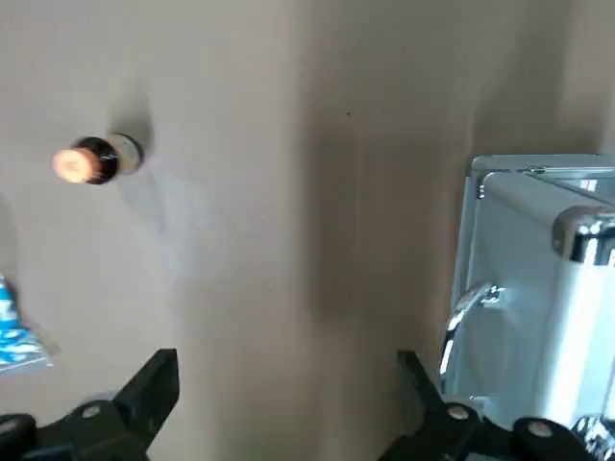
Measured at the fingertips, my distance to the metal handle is 6.7 inches.
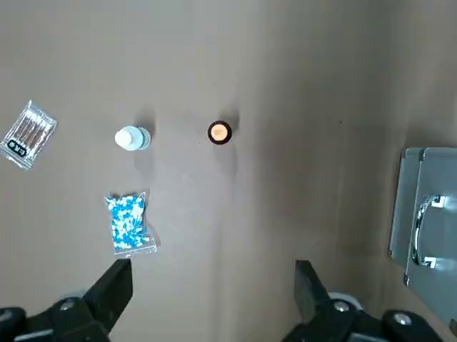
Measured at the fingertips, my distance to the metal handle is 15.5 inches.
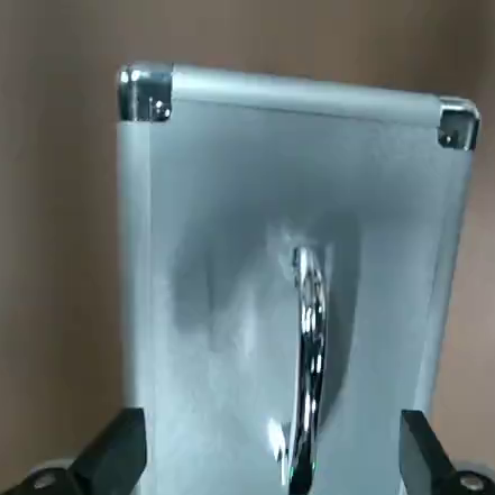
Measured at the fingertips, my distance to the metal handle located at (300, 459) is 1.9 inches.
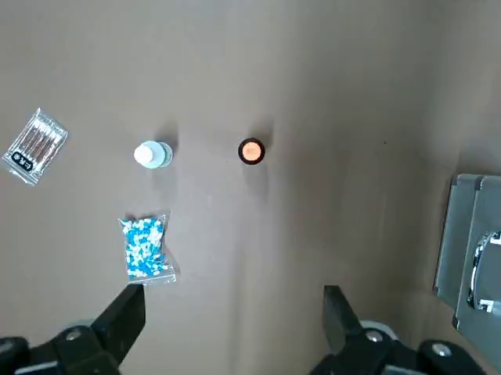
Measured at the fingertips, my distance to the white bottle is 14.5 inches.
